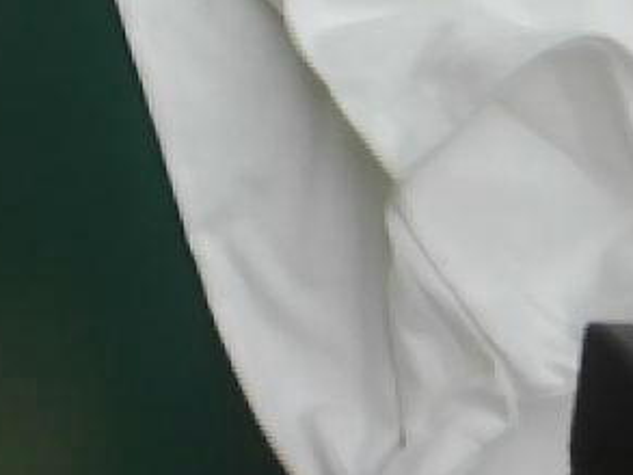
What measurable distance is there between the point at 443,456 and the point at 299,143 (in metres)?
0.106

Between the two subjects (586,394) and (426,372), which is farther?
(426,372)

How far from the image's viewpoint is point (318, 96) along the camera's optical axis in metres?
0.349

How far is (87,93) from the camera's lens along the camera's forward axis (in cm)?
35.6

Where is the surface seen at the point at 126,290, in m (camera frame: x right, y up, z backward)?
(-0.062, -0.017, -0.351)

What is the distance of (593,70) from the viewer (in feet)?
1.056

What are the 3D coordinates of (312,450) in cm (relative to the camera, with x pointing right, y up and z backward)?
(-0.2, -6.5, -34.1)

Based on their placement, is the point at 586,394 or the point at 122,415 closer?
the point at 586,394

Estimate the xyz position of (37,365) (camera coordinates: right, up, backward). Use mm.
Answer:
(-91, -42, -352)

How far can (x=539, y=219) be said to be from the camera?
13.42 inches

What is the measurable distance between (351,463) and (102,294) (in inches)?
3.76

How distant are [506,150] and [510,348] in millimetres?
63

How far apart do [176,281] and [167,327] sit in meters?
0.015

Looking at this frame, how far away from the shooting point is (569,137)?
335 millimetres

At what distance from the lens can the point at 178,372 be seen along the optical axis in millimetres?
349

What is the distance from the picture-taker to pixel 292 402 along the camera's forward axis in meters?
0.344

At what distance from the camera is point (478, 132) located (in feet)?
1.120

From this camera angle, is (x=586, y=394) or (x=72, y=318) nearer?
(x=586, y=394)

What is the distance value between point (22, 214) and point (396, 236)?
5.00 inches

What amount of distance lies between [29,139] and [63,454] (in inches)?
4.08

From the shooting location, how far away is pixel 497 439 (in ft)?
1.095
